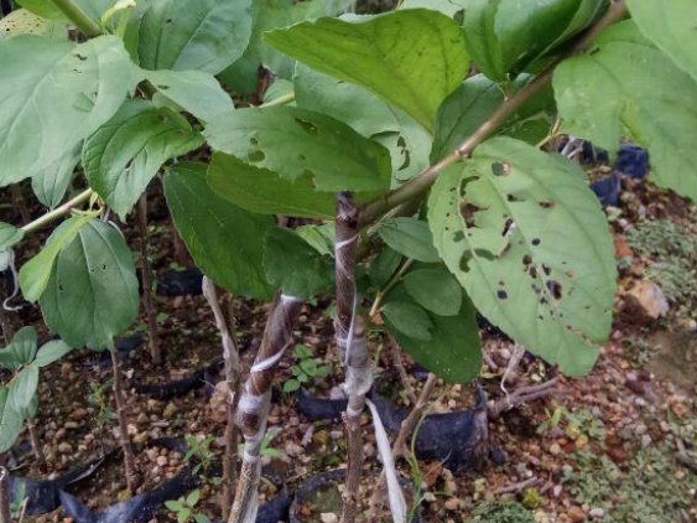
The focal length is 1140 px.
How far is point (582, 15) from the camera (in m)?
0.423
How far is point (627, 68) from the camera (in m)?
0.396
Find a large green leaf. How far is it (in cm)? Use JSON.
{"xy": [529, 248], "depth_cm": 40.5}
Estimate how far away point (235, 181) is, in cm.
49.5
